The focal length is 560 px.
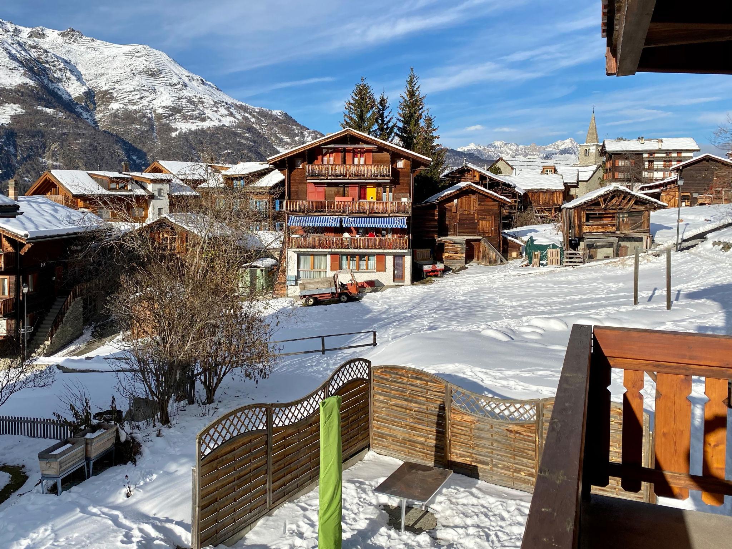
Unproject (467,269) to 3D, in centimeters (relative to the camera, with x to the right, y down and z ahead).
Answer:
(740, -35, 4109)

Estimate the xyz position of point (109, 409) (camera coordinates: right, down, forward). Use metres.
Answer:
(-7.43, 3.89, 16.33)

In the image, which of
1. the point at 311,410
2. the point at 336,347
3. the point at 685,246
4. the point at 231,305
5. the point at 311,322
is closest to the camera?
the point at 311,410

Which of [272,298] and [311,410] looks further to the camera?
[272,298]

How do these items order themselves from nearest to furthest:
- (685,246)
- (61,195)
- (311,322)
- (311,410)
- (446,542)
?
1. (446,542)
2. (311,410)
3. (311,322)
4. (685,246)
5. (61,195)

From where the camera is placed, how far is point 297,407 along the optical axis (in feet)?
33.4

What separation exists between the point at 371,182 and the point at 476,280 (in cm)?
974

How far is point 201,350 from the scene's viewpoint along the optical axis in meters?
15.0

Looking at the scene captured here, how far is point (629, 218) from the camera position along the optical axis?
38625mm

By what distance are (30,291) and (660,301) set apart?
3221cm

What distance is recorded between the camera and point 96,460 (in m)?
11.9

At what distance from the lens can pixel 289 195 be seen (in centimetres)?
3859

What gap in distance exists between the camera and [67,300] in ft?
110

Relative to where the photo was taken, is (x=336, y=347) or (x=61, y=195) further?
(x=61, y=195)

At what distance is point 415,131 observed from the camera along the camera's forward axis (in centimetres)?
5328

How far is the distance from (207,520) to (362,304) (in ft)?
78.3

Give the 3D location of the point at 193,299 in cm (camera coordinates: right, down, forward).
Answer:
(-465, 67, 1523)

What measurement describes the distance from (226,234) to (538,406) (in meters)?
15.8

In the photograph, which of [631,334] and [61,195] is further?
[61,195]

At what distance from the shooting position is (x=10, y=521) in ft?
29.8

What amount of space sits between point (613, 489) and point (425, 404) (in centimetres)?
362

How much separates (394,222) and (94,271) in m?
19.6

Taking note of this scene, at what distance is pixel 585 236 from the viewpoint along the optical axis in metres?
39.0
